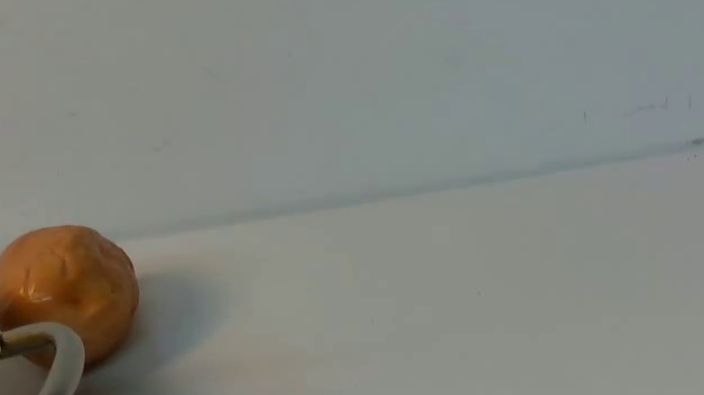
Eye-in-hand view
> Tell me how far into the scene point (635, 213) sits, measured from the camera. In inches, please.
About 20.8 in
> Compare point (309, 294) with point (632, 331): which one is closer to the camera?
Point (632, 331)
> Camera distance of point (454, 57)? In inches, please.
About 22.2 in
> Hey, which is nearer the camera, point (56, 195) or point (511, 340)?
Point (511, 340)
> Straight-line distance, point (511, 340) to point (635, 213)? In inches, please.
About 5.0 in
